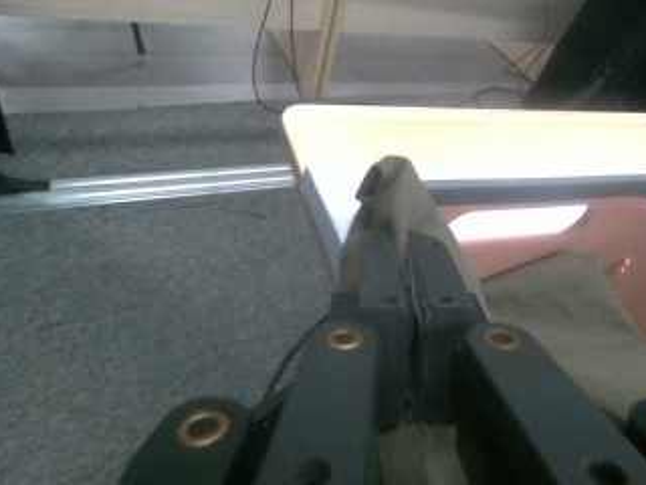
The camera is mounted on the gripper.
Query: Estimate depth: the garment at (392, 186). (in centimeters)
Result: 10.8 cm
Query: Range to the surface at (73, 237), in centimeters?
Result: 99.0 cm
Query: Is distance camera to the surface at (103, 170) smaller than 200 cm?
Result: Yes
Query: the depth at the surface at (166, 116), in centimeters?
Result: 130.8 cm
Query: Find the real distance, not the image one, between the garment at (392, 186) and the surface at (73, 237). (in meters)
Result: 1.042 m
